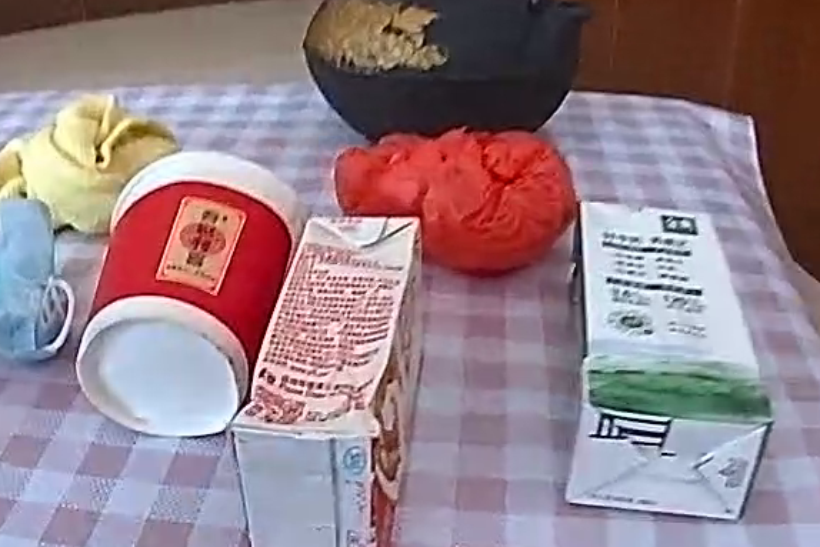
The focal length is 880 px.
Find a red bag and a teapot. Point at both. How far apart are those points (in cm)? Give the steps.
Red bag: at (450, 196), depth ≈ 31.9 cm
Teapot: at (439, 44), depth ≈ 38.8 cm
Offset across the image ≈ 8.8 cm
Depth offset = 38.8 - 31.9 = 6.9 cm
Total distance = sqrt(offset across the image^2 + depth offset^2) = sqrt(8.8^2 + 6.9^2) = 11.2 cm
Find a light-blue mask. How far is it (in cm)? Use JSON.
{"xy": [17, 289], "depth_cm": 30.9}
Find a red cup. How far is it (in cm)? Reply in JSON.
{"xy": [187, 289], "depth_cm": 25.3}
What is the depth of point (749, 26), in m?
1.176
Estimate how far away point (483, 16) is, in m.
0.387
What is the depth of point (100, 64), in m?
2.204
